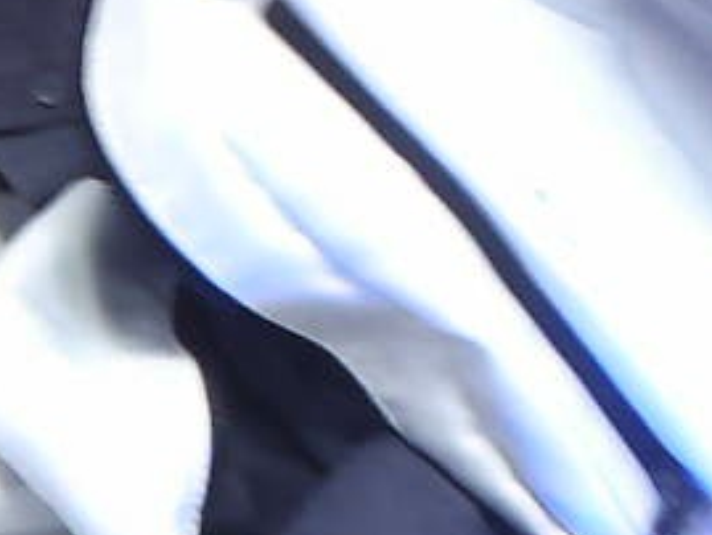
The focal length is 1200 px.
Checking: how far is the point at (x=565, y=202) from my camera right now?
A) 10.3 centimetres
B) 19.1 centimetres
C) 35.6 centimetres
C
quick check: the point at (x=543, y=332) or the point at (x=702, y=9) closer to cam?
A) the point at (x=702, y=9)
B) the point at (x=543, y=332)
B
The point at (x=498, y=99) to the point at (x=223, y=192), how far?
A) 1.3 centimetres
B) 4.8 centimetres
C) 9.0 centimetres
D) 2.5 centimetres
C
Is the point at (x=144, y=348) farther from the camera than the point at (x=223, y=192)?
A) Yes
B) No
A
